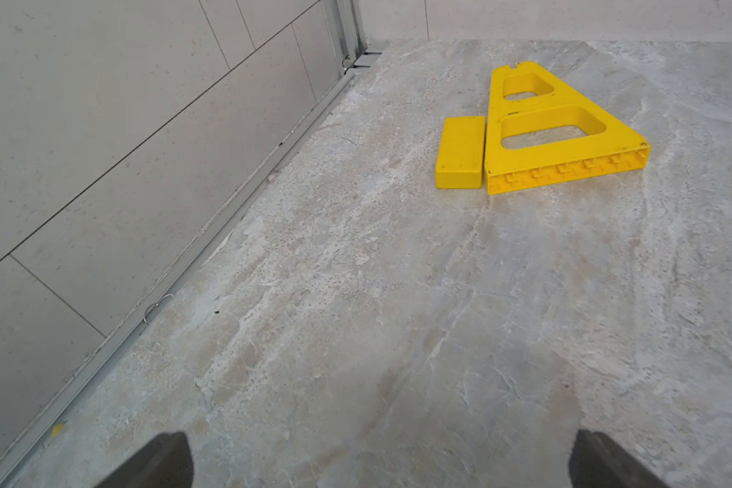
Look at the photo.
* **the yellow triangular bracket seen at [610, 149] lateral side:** right
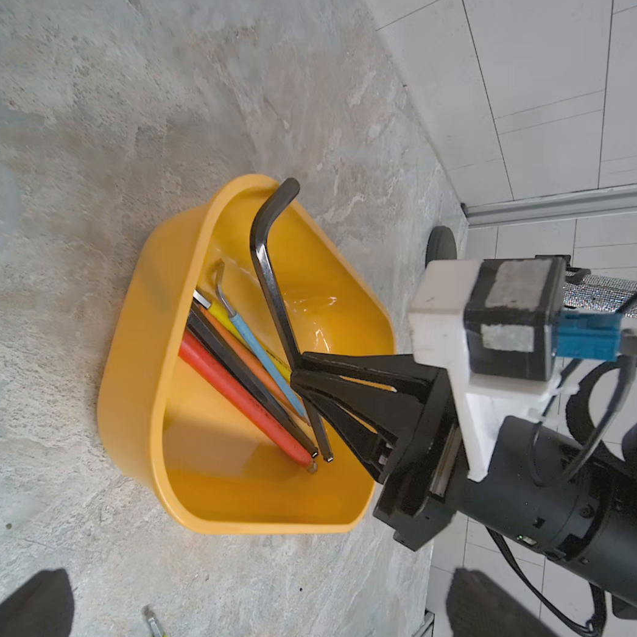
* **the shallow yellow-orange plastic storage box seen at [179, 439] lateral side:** left
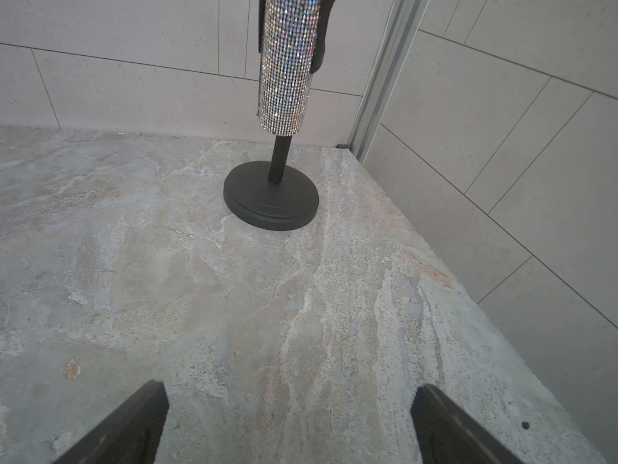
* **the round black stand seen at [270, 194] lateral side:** left
